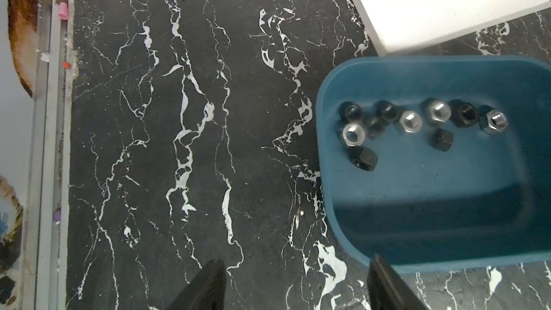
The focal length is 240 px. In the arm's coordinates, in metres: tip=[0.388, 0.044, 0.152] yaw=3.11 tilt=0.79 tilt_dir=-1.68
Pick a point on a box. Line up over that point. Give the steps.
Box: pixel (444, 195)
Going straight down, the gripper lands at: (289, 240)
Error right in the image ≈ 0.163 m
Error up in the image ≈ 0.039 m
Image right, in the arm's axes = (cos(yaw), sin(yaw)) = (cos(3.11), sin(3.11)) = (-1.000, 0.032)
Image up, in the arm's axes = (-sin(yaw), cos(yaw)) = (-0.032, -1.000)
Move = error right * image right + error up * image up = 0.163 * (-1.000, 0.032) + 0.039 * (-0.032, -1.000) = (-0.164, -0.034) m
Goal = tip + move = (0.388, 0.044) + (-0.164, -0.034) = (0.224, 0.010) m
Length of the move = sqrt((-0.164)^2 + (-0.034)^2) = 0.167 m
Already lined up (within 0.02 m)? 0.167 >= 0.02, so no
